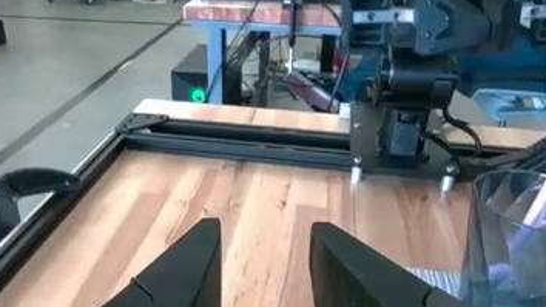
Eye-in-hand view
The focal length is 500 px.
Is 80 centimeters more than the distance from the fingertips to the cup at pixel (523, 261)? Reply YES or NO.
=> YES.
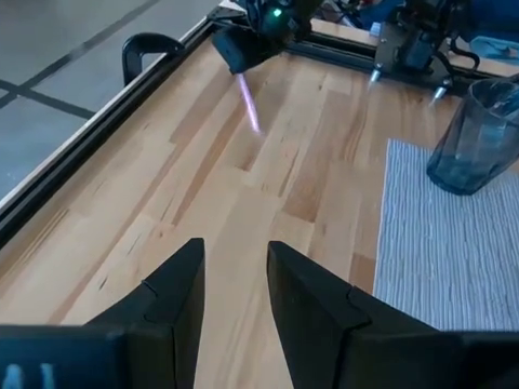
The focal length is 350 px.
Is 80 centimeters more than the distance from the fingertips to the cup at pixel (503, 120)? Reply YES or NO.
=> YES.
